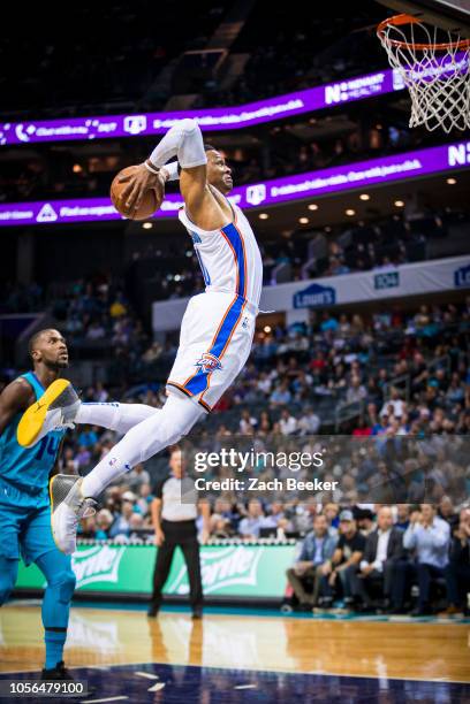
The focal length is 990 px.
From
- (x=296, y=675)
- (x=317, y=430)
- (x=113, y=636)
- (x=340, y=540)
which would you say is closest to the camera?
(x=296, y=675)

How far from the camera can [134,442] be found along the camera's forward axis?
5.36 metres

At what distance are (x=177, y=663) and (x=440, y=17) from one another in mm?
5976

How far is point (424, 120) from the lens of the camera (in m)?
8.12

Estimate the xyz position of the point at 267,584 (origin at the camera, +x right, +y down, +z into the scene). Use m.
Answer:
(0.50, 3.53, 15.04)

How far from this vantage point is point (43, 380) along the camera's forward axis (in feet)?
23.1

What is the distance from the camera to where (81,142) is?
34.1 metres

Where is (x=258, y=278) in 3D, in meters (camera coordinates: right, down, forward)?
(0.14, -0.43, 5.82)

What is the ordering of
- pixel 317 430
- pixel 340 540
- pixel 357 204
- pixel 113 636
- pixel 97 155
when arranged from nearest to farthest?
pixel 113 636
pixel 340 540
pixel 317 430
pixel 357 204
pixel 97 155

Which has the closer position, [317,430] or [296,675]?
[296,675]

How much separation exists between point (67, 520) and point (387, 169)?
75.0ft

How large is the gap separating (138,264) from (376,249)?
9.48 metres

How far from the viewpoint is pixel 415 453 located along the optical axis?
9.96 meters

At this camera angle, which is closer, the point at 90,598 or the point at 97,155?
the point at 90,598

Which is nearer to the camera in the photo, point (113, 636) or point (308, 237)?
point (113, 636)

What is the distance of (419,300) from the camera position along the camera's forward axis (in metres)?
28.4

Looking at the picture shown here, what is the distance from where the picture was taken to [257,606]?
1512cm

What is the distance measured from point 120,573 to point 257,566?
249 cm

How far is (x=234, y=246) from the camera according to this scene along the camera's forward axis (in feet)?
18.6

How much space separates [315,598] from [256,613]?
0.87 metres

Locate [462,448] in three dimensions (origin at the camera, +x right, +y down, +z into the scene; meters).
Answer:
(2.45, 1.04, 10.71)

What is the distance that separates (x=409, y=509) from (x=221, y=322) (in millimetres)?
8793

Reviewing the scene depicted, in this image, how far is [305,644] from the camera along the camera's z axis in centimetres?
1061
